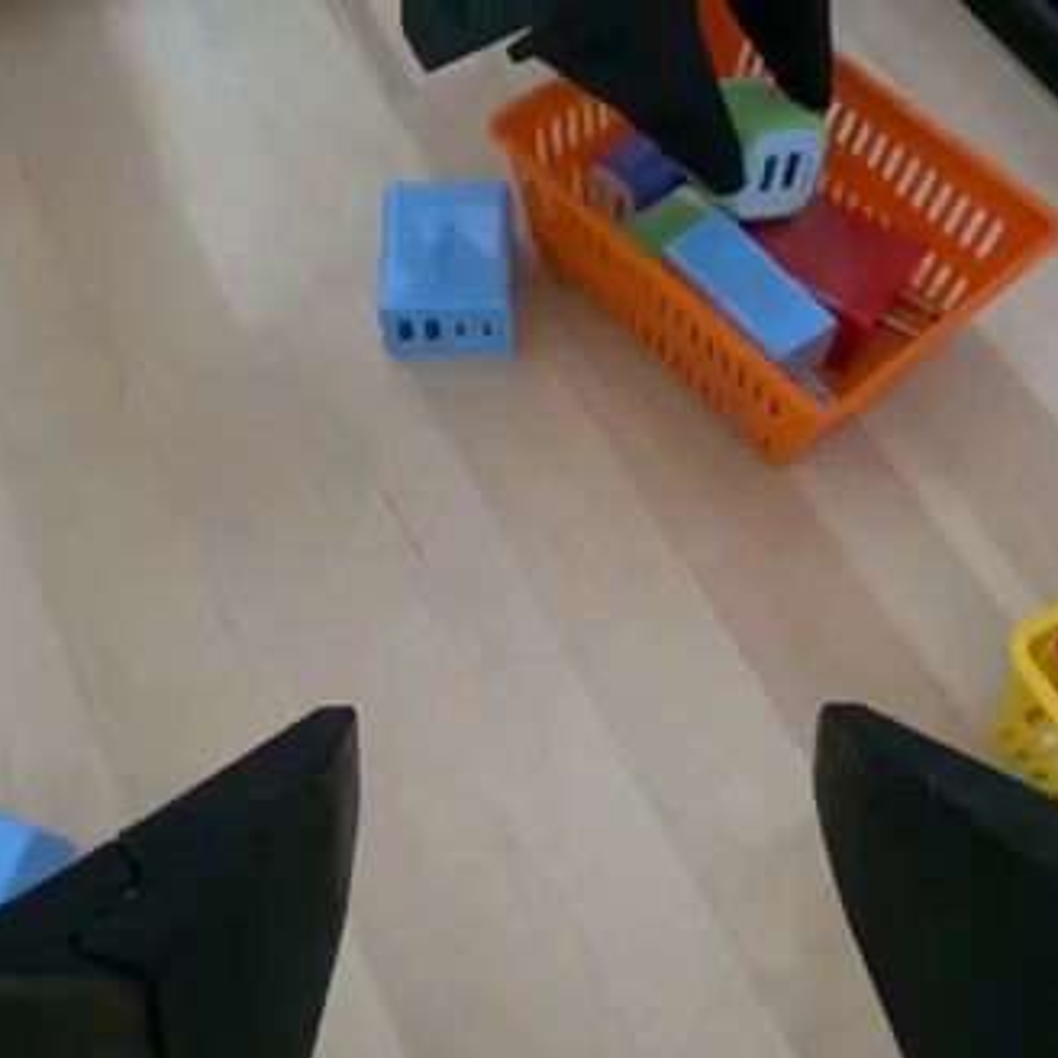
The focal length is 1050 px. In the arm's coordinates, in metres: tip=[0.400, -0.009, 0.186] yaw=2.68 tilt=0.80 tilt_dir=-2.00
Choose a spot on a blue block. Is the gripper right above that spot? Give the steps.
Blue block: at (446, 262)
Spot straight below the gripper: (570, 952)
Gap right in the picture ~ -0.036 m
Gap up in the picture ~ 0.218 m
Picture right, in the arm's axes = (cos(yaw), sin(yaw)) = (cos(2.68), sin(2.68)) = (-0.895, 0.445)
Picture up, in the arm's axes = (-sin(yaw), cos(yaw)) = (-0.445, -0.895)
Move = gap right * picture right + gap up * picture up = -0.036 * (-0.895, 0.445) + 0.218 * (-0.445, -0.895) = (-0.065, -0.211) m
New position = tip + move = (0.400, -0.009) + (-0.065, -0.211) = (0.335, -0.220) m
Length of the move = sqrt((-0.065)**2 + (-0.211)**2) = 0.221 m
Lined up (within 0.02 m)? 0.221 >= 0.02, so no
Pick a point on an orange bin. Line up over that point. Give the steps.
Orange bin: at (911, 175)
Spot straight below the gripper: (570, 952)
Gap right in the picture ~ 0.121 m
Gap up in the picture ~ 0.241 m
Picture right, in the arm's axes = (cos(yaw), sin(yaw)) = (cos(2.68), sin(2.68)) = (-0.895, 0.445)
Picture up, in the arm's axes = (-sin(yaw), cos(yaw)) = (-0.445, -0.895)
Move = gap right * picture right + gap up * picture up = 0.121 * (-0.895, 0.445) + 0.241 * (-0.445, -0.895) = (-0.216, -0.162) m
New position = tip + move = (0.400, -0.009) + (-0.216, -0.162) = (0.184, -0.171) m
Length of the move = sqrt((-0.216)**2 + (-0.162)**2) = 0.270 m
Already lined up (within 0.02 m)? 0.270 >= 0.02, so no
